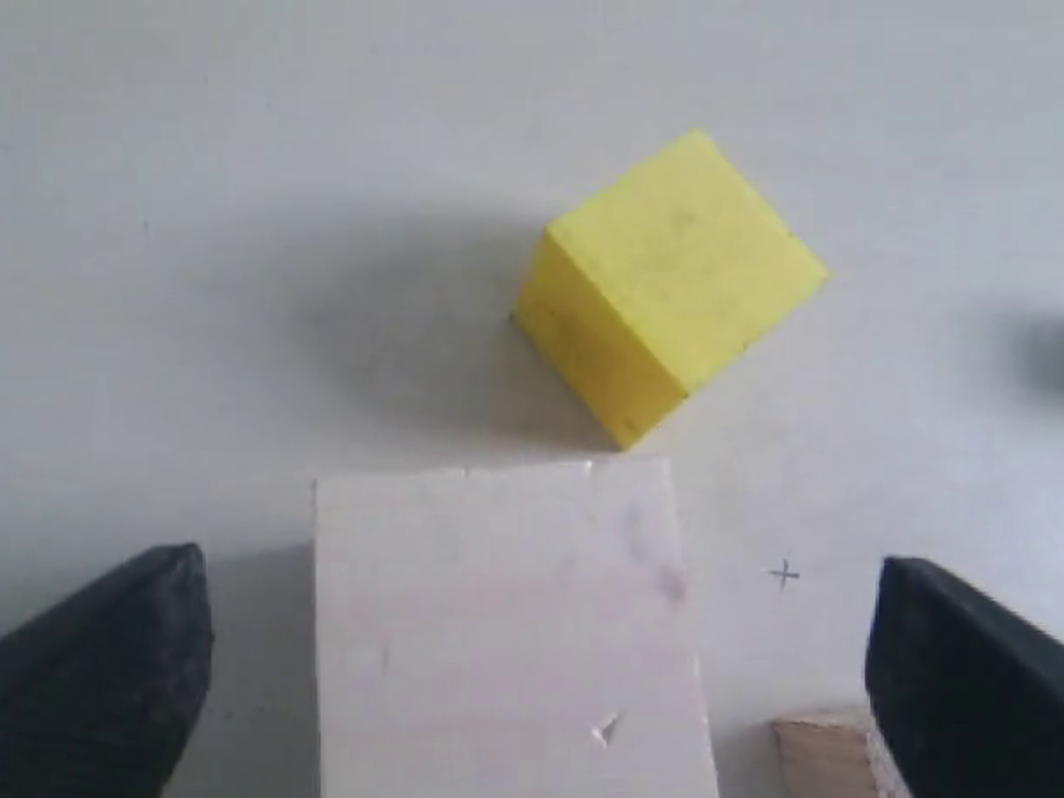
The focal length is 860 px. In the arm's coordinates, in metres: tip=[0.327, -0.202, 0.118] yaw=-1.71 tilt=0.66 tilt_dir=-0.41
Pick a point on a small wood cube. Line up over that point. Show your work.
Small wood cube: at (513, 691)
Where the gripper would land: (487, 620)
Gap right in the image ~ 0.006 m
Gap up in the image ~ -0.013 m
Image right, in the arm's axes = (cos(yaw), sin(yaw)) = (cos(-1.71), sin(-1.71)) = (-0.139, -0.990)
Image up, in the arm's axes = (-sin(yaw), cos(yaw)) = (0.990, -0.139)
Move = gap right * image right + gap up * image up = 0.006 * (-0.139, -0.990) + (-0.013) * (0.990, -0.139) = (-0.014, -0.004) m
New position = tip + move = (0.327, -0.202) + (-0.014, -0.004) = (0.313, -0.206) m
Distance to move = sqrt((-0.014)**2 + (-0.004)**2) = 0.015 m
Lined up before moving (within 0.02 m)? 0.015 < 0.02, so yes
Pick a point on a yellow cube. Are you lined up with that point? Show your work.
Yellow cube: at (657, 280)
Where the gripper would land: (487, 620)
Gap right in the image ~ 0.047 m
Gap up in the image ~ 0.088 m
Image right, in the arm's axes = (cos(yaw), sin(yaw)) = (cos(-1.71), sin(-1.71)) = (-0.139, -0.990)
Image up, in the arm's axes = (-sin(yaw), cos(yaw)) = (0.990, -0.139)
Move = gap right * image right + gap up * image up = 0.047 * (-0.139, -0.990) + 0.088 * (0.990, -0.139) = (0.081, -0.059) m
New position = tip + move = (0.327, -0.202) + (0.081, -0.059) = (0.408, -0.261) m
Distance to move = sqrt(0.081**2 + (-0.059)**2) = 0.100 m
Lined up (within 0.02 m)? 0.100 >= 0.02, so no
